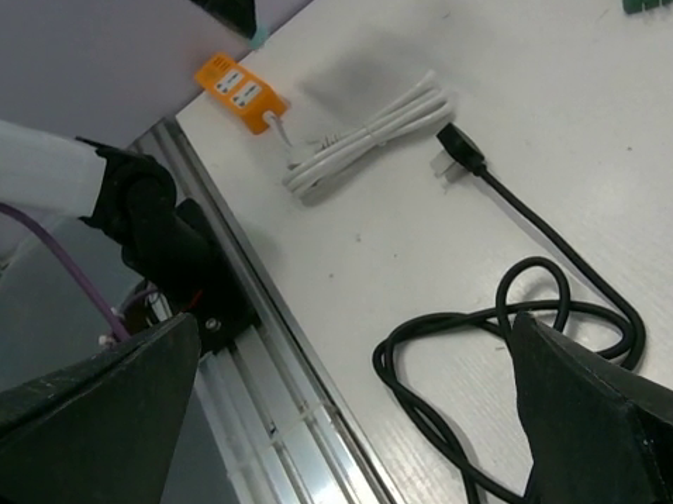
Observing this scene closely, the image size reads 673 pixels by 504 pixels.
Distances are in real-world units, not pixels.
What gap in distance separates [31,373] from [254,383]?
294 millimetres

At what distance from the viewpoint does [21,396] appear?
0.093 m

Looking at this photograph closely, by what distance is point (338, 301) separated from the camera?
1.484 feet

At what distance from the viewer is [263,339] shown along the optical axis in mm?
470

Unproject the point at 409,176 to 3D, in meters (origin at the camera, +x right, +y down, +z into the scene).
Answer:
(0.065, -0.067, 0.488)

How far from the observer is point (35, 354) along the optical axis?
610 millimetres

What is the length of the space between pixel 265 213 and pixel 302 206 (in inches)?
1.71

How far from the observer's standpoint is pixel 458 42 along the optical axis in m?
0.554

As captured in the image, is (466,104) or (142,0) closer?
(466,104)

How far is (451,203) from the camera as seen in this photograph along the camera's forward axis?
449 mm

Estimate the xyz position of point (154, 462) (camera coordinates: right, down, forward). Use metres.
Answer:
(-0.040, 0.046, 0.122)

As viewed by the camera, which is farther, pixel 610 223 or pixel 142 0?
pixel 142 0

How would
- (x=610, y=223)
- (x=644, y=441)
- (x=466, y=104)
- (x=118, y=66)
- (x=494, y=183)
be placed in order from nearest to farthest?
(x=644, y=441)
(x=610, y=223)
(x=494, y=183)
(x=466, y=104)
(x=118, y=66)

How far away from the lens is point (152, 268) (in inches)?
18.99

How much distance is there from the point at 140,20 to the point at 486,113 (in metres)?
0.442

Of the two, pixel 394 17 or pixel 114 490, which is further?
pixel 394 17

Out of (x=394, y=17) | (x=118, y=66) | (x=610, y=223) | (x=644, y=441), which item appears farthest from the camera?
(x=118, y=66)

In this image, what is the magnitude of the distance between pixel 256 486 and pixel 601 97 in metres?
0.400

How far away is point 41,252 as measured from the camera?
0.719 m

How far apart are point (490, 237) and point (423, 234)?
5.7cm

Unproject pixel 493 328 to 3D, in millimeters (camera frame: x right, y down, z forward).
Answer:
(106, 52, 368)

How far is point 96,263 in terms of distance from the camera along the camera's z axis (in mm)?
652

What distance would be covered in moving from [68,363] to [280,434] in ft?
0.931
